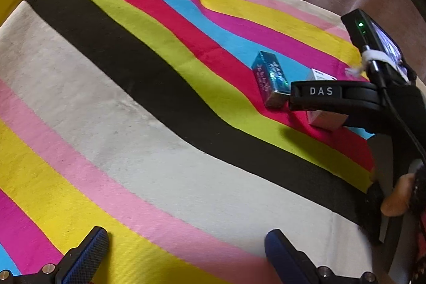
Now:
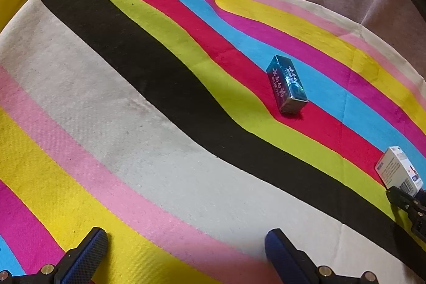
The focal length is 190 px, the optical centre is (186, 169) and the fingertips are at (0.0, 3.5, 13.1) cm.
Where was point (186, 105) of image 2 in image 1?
[172, 104]
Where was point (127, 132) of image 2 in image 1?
[116, 132]
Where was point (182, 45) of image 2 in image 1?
[167, 46]
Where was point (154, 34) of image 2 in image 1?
[140, 36]
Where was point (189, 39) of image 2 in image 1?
[175, 40]
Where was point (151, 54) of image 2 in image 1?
[138, 56]
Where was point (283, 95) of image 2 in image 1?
[268, 90]
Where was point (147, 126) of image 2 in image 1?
[135, 126]
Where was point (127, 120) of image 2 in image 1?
[116, 120]
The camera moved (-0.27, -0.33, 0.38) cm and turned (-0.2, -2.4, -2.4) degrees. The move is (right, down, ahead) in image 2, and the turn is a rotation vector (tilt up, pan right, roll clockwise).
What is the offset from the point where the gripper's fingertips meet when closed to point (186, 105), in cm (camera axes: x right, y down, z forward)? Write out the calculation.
In image 1: (172, 104)
Lens distortion: small
Without the rotation = (172, 104) rotated by (0.2, 2.4, 2.4) degrees = (183, 103)
Shift in x = 183 - 186 = -3 px, too small to triangulate
Depth ~ 15.7 cm
Right of the camera ~ 0.0 cm
Down from the camera ~ -5.5 cm
Offset = (right, down, depth) - fingertips = (0.0, -5.5, 15.7) - (0.0, 3.5, 13.1) = (0.0, -9.0, 2.6) cm
Would closing now pinch that exact spot? no
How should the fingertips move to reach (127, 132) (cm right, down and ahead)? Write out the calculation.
In image 1: (116, 132)
Lens distortion: small
Without the rotation = (116, 132) rotated by (0.2, 2.4, 2.4) degrees = (126, 129)
Shift in y = 129 - 132 = -3 px, too small to triangulate
Depth ~ 14.0 cm
Right of the camera ~ -4.6 cm
Down from the camera ~ -2.9 cm
Offset = (right, down, depth) - fingertips = (-4.6, -2.9, 14.0) - (0.0, 3.5, 13.1) = (-4.6, -6.4, 0.9) cm
Would closing now pinch that exact spot? no
